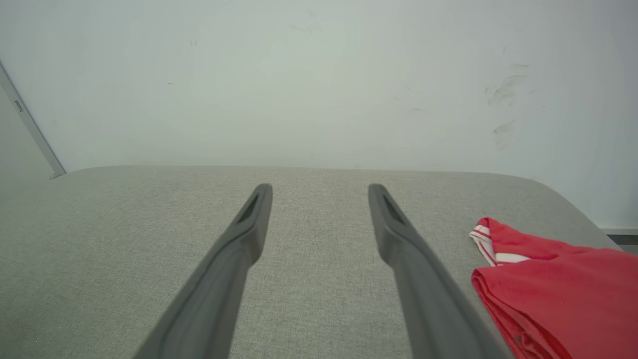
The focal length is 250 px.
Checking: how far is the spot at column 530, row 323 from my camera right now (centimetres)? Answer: 18.4 centimetres
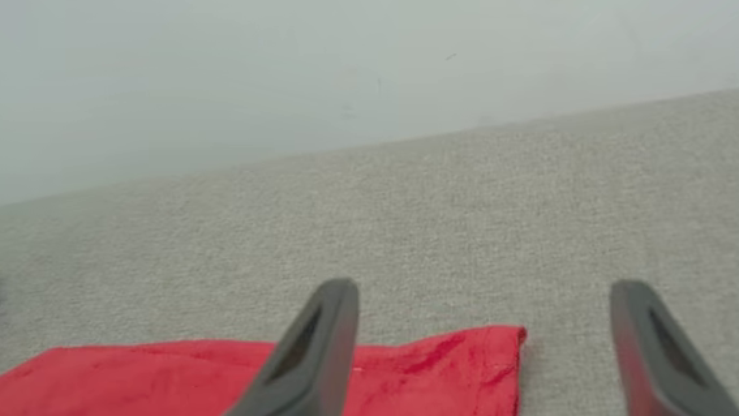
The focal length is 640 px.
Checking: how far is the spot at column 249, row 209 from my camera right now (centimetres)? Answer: 39.5 centimetres
